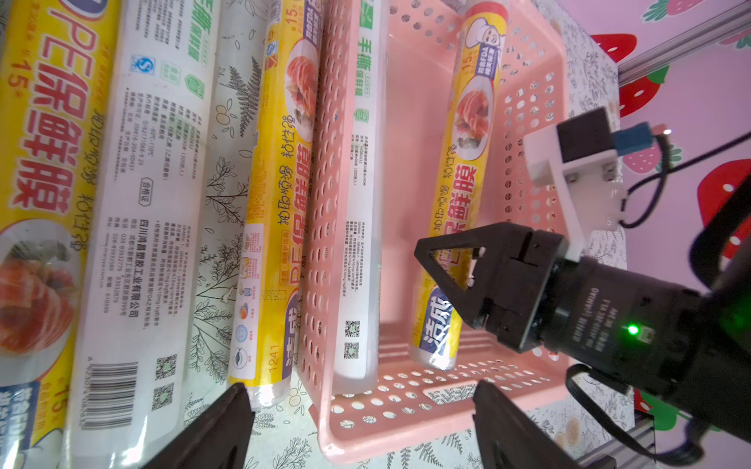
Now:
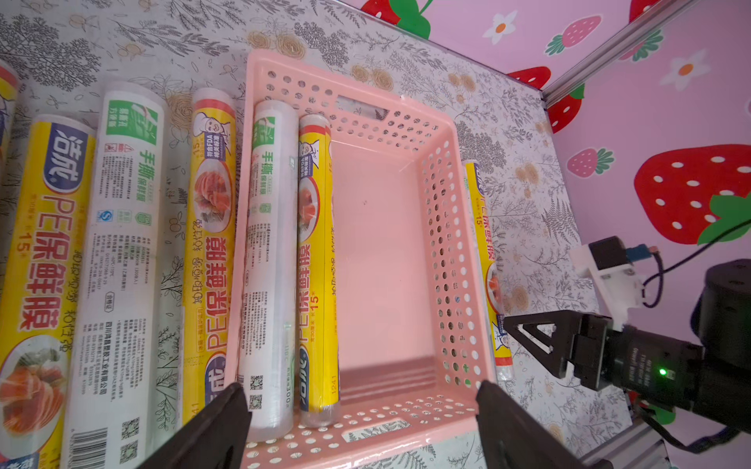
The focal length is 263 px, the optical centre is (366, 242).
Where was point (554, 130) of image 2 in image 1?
[621, 114]
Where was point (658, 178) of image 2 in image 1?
[729, 187]
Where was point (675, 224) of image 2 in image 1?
[733, 239]
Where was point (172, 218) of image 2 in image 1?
[220, 104]
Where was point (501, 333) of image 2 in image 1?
hidden
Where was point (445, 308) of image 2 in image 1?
hidden
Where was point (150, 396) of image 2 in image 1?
[188, 328]
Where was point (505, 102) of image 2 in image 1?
[586, 67]
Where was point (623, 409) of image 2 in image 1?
[630, 411]
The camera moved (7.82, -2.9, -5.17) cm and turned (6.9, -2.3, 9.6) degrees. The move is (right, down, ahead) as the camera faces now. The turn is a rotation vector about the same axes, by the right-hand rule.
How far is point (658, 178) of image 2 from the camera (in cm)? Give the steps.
Same point in image 1: (729, 187)
Lens distortion: small
Corrected for the turn = (729, 187) rotated by (-6.9, 2.3, -9.6) degrees = (736, 155)
Parallax in x = 736 - 658 = 78 px
Pixels from centre = 736 - 366 = 370 px
Depth = (focal length * move right - pixels from centre * move ahead) / parallax = (263 * 7.82 - 370 * (-5.17)) / 78 = (2056.66 - (-1912.9)) / 78 = 3969.56 / 78 = 50.9 cm
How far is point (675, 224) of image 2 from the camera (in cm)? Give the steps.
Same point in image 1: (733, 239)
Lens distortion: small
Corrected for the turn = (733, 239) rotated by (-6.9, 2.3, -9.6) degrees = (759, 206)
Parallax in x = 759 - 675 = 84 px
Pixels from centre = 759 - 366 = 393 px
Depth = (focal length * move right - pixels from centre * move ahead) / parallax = (263 * 7.82 - 393 * (-5.17)) / 84 = (2056.66 - (-2031.81)) / 84 = 4088.47 / 84 = 48.7 cm
